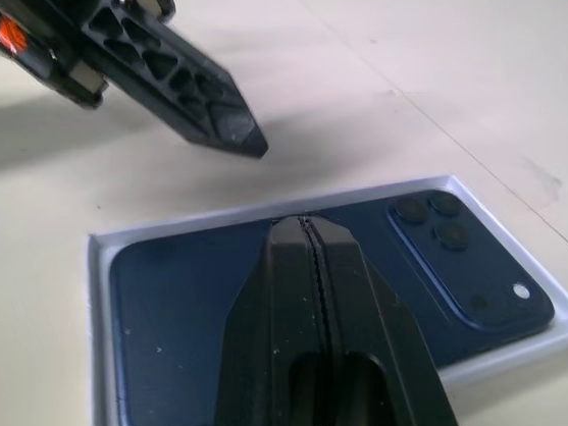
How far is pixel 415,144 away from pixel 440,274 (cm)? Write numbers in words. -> Fourteen centimetres.
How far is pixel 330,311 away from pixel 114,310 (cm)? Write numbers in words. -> Nine centimetres.
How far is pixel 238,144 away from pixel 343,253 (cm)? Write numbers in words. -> Eight centimetres.
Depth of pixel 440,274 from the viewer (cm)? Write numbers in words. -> Sixteen centimetres.
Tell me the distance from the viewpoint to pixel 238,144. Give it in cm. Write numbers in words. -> Fifteen centimetres.
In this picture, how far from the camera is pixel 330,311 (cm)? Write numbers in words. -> Six centimetres.
